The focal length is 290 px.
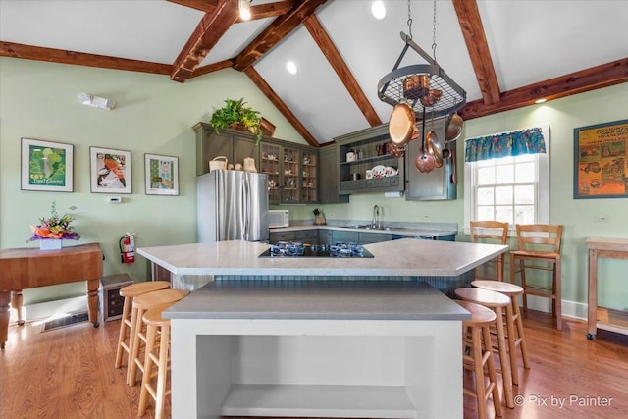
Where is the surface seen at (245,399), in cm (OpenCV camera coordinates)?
(-40, 112, 169)

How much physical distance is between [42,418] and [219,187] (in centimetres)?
263

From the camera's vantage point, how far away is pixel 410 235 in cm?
383

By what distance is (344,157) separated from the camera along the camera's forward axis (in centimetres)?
528

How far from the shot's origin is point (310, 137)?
222 inches

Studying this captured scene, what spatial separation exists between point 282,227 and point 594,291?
3898 mm

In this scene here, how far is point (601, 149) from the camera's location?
115 inches

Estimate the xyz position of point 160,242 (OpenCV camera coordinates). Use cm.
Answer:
(-212, 46, 396)

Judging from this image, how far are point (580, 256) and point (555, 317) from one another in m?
0.72

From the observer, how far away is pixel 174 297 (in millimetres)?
1927

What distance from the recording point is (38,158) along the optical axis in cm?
309

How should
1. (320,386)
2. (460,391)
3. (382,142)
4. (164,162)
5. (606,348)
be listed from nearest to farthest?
(460,391) < (320,386) < (606,348) < (164,162) < (382,142)

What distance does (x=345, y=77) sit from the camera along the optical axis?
416 cm

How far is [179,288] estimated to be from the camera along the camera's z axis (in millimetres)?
2156

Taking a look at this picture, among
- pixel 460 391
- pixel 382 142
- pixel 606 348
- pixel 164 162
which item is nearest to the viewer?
pixel 460 391

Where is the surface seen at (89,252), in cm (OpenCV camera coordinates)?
(-223, 43, 285)

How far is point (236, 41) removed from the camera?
392 cm

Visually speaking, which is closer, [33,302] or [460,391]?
[460,391]

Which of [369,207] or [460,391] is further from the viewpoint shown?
[369,207]

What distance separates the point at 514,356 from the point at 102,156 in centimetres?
454

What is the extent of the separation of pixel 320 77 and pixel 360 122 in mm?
972

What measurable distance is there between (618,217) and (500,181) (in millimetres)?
1112

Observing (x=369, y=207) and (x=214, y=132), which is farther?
(x=369, y=207)
